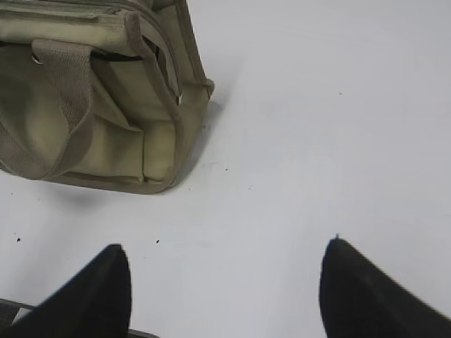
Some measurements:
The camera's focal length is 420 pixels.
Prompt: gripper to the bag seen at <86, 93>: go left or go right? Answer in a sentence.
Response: The lateral correction needed for the bag seen at <86, 93> is to the left.

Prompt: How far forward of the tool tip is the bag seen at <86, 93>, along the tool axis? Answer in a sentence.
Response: Moving straight along its axis, the tool tip reaches the level of the bag seen at <86, 93> after 9 inches.

